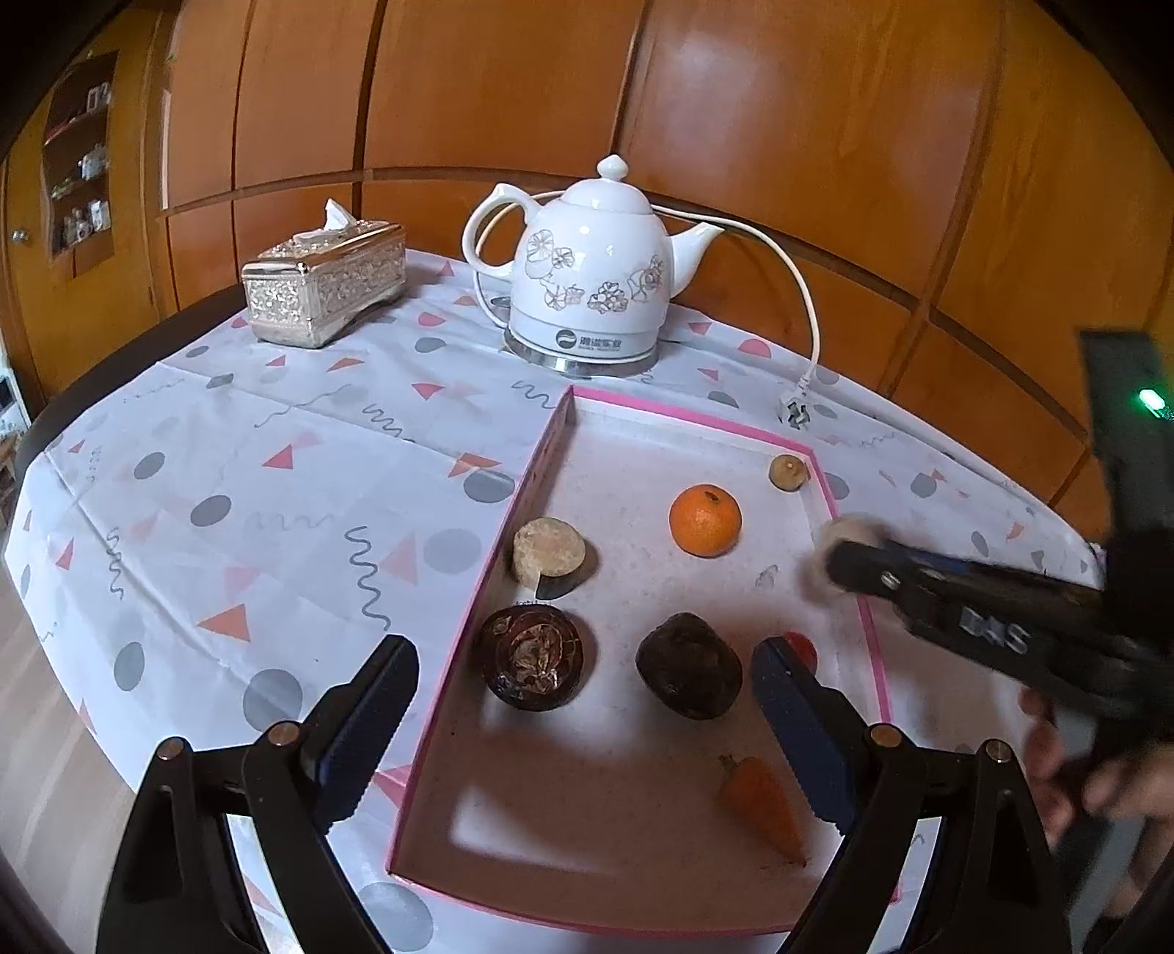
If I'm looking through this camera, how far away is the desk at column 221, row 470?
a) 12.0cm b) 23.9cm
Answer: b)
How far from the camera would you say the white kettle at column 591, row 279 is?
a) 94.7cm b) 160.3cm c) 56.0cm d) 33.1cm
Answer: d)
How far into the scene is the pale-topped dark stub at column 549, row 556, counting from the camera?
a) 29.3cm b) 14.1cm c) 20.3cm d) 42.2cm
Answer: c)
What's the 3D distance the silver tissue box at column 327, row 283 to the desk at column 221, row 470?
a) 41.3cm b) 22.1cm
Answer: b)
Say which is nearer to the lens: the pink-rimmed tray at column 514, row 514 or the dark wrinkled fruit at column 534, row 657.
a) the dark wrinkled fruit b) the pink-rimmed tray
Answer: a)
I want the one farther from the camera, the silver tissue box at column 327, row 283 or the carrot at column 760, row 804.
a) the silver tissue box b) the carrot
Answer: a)
